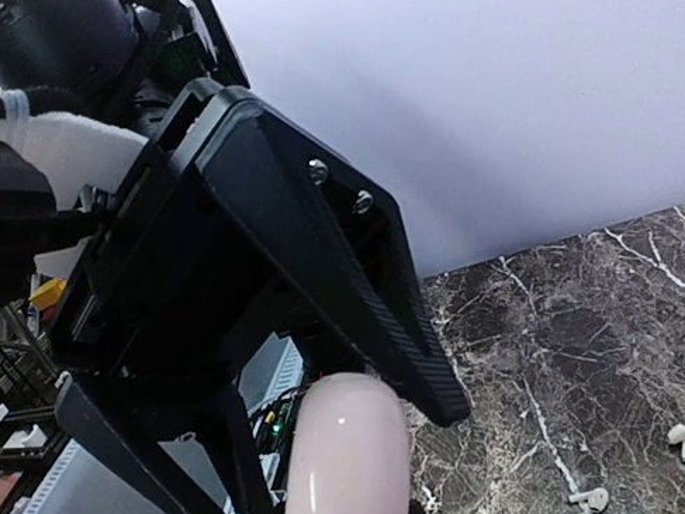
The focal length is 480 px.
**Report the point-to-point distance between pixel (154, 410) and pixel (512, 257). In cm, please. Leave out the unit.**
60.7

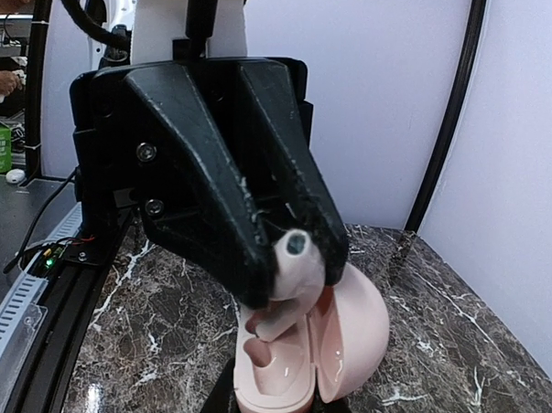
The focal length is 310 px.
**Report the point-to-point distance between pixel (46, 173) and pixel (459, 75). In cm, please. Leave out the unit.**
107.6

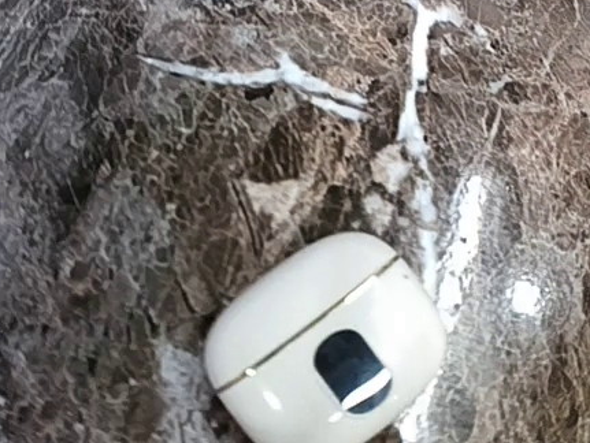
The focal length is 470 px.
**Report the point-to-point distance between pixel (133, 85) and pixel (416, 363). In cm, please. Leave out the unit.**
11.2

